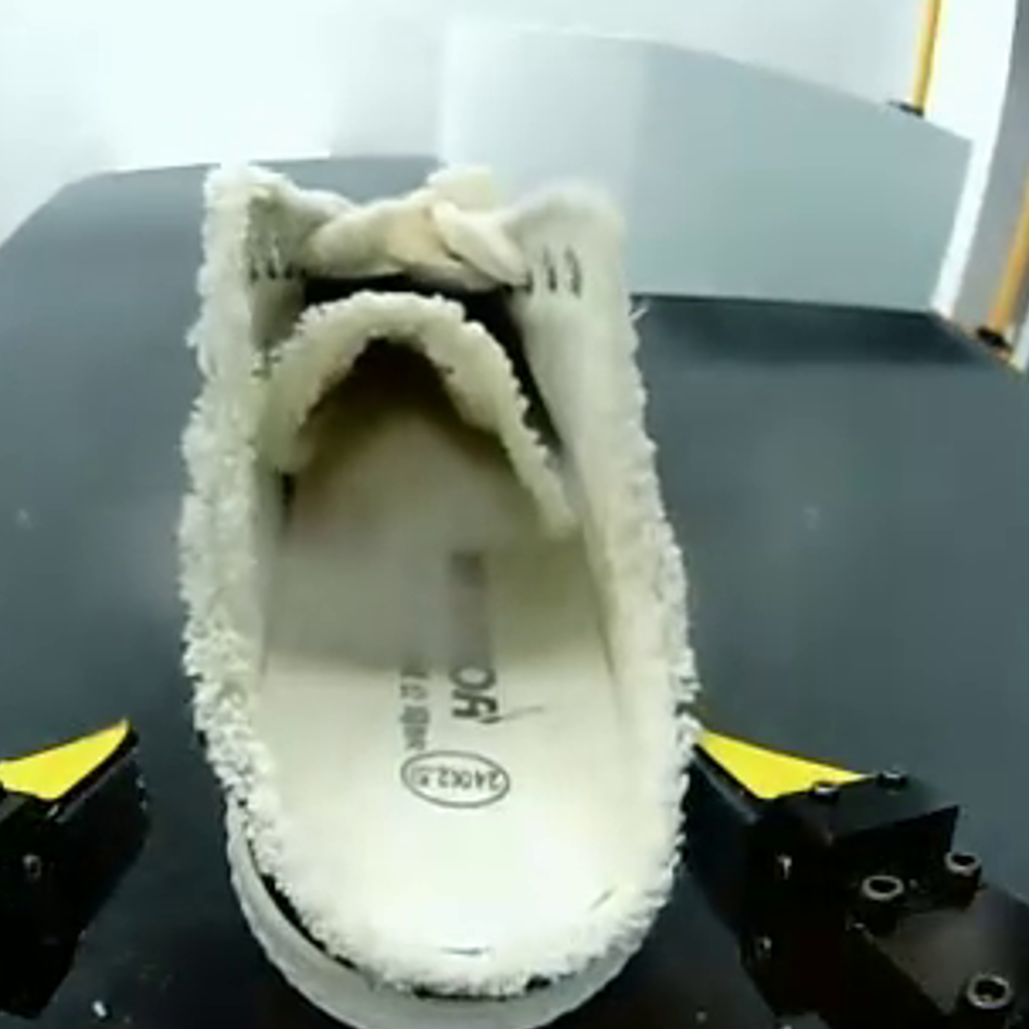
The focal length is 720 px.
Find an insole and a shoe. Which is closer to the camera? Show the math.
Insole: pixel (436, 721), depth ≈ 11.6 cm
Shoe: pixel (429, 565), depth ≈ 14.0 cm
Compare the depths: 11.6 < 14.0
Answer: insole
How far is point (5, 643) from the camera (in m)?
0.157
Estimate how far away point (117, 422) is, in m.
0.242
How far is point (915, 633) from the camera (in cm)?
17.2
